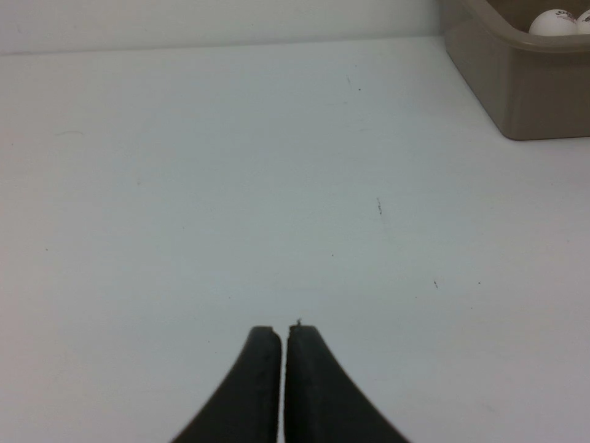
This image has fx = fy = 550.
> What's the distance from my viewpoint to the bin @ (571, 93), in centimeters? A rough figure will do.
39
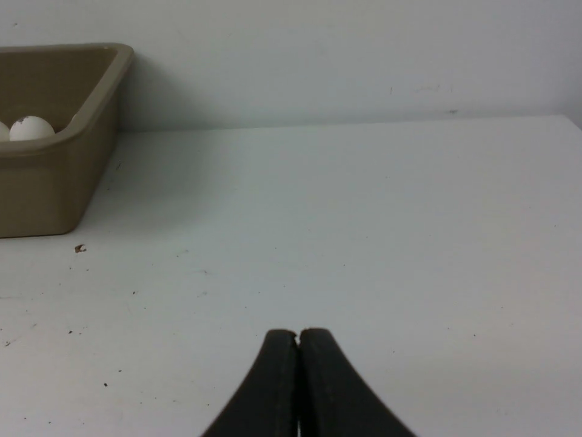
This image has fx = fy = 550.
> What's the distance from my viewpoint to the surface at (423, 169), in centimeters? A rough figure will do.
50
